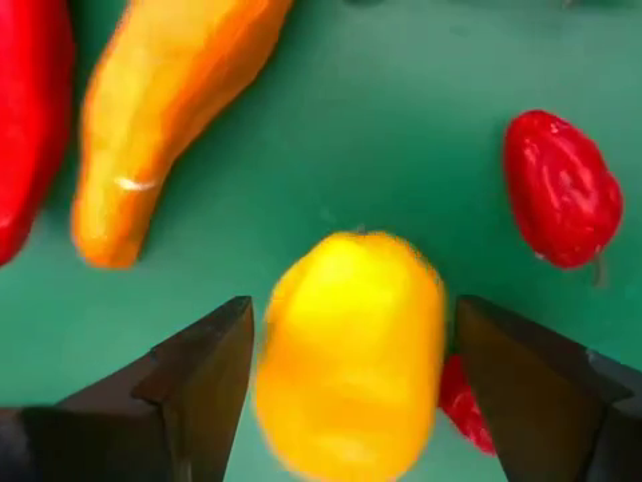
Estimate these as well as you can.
Does the long red chili at pixel [8, 127] sit beyond the 20 centimetres mark from the camera? (Y/N) N
How far does the camera sit from the small red chili at pixel [562, 188]? Spell it out. ten centimetres
How far back from the lens is the lemon at pixel [349, 355]? Spell it out. nine centimetres
Need depth of the carrot at pixel [167, 109] from the camera. Spell it out. eleven centimetres
Assess if point [543, 277] is at a larger distance from the camera than point [541, 147]. (Y/N) Y
Quick check: how far is the long red chili at pixel [8, 127] from the carrot at pixel [167, 109]? Spell it out. five centimetres
